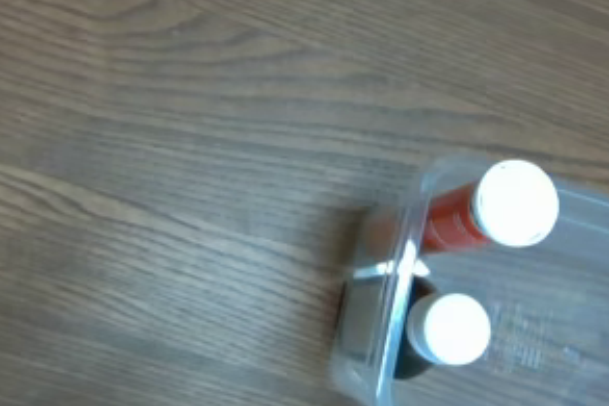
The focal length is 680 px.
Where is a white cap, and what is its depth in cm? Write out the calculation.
Location: (449, 330)
Edge pixels: (406, 328), (489, 328)
Apparent size = 489 - 406 = 83 px
True size ≈ 3.4 cm
Distance from the camera = focal length · true size / apparent size = 680 · 3.4 / 83 = 27.9 cm
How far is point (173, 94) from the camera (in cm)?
39.2
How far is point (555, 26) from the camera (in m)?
0.442
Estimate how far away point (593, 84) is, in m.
0.440
